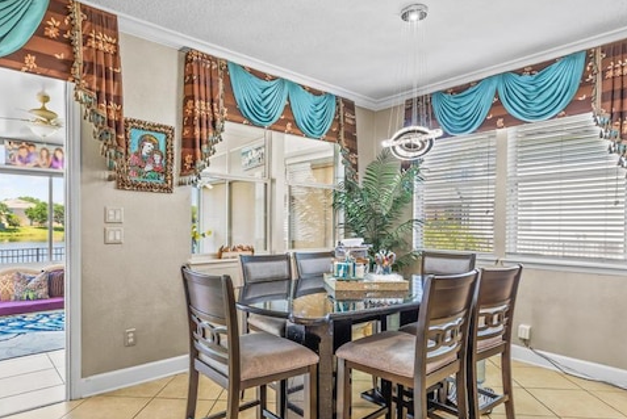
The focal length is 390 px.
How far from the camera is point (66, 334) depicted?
8.53ft

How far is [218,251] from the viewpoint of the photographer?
3622 mm

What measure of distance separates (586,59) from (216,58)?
117 inches

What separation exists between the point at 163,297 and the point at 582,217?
11.4 feet

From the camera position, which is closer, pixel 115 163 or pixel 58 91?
pixel 115 163

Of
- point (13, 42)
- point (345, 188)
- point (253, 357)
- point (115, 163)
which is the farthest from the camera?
point (345, 188)

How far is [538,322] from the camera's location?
3507mm

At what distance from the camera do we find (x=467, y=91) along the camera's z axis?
3.95 m

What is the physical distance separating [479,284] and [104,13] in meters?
2.90

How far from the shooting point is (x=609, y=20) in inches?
116

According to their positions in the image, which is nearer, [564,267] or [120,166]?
[120,166]

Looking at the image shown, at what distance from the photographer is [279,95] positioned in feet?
12.4

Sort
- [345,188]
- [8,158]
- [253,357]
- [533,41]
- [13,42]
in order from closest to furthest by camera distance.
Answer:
1. [253,357]
2. [13,42]
3. [533,41]
4. [345,188]
5. [8,158]

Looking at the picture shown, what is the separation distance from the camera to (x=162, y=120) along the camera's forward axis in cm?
305

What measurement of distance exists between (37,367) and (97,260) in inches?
55.5

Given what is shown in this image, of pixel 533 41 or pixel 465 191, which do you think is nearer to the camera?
pixel 533 41

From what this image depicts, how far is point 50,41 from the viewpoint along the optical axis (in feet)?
7.91

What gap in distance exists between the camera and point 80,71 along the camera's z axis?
250cm

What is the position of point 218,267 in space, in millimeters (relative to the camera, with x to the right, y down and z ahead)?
(-847, 516, 3460)

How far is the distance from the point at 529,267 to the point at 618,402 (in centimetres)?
115

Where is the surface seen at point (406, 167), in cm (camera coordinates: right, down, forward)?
(102, -46, 444)

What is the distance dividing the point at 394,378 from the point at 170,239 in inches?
81.6

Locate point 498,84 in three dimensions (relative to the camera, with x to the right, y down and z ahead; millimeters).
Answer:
(1673, -1131, 3699)
